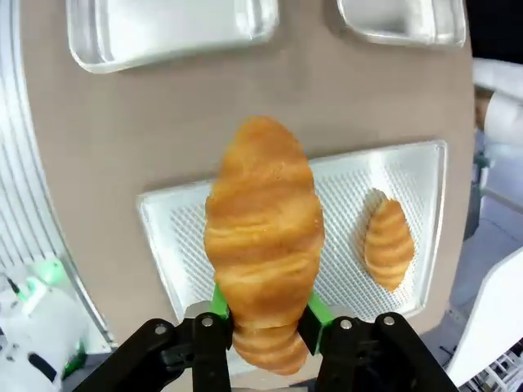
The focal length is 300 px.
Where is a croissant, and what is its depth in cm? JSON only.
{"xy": [261, 237], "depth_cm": 10.9}
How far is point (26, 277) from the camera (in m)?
0.419
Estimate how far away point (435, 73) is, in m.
0.330
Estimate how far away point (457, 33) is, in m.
0.268
